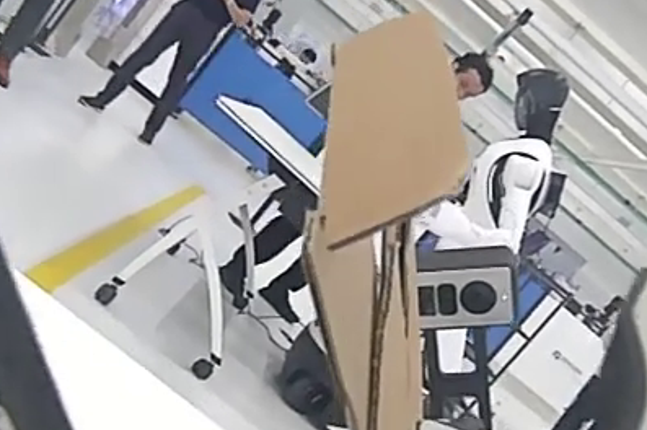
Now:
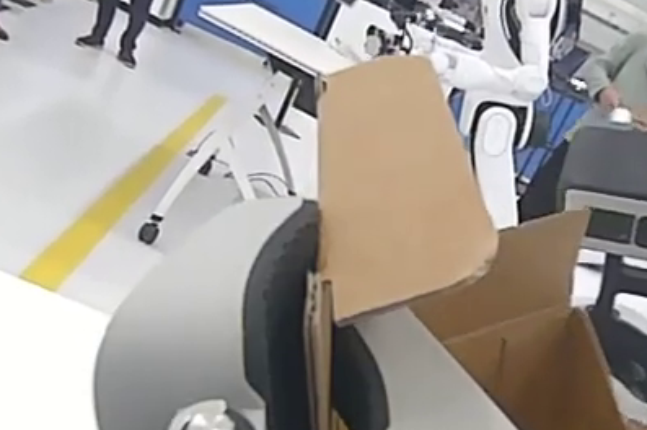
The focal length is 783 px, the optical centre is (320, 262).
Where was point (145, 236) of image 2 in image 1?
[102, 296]
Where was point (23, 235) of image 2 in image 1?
out of view
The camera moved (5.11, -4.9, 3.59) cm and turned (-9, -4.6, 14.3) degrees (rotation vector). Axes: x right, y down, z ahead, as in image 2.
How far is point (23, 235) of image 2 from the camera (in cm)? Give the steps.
In image 1: out of view, so can't triangulate
Depth by eye ≈ 217.0 cm
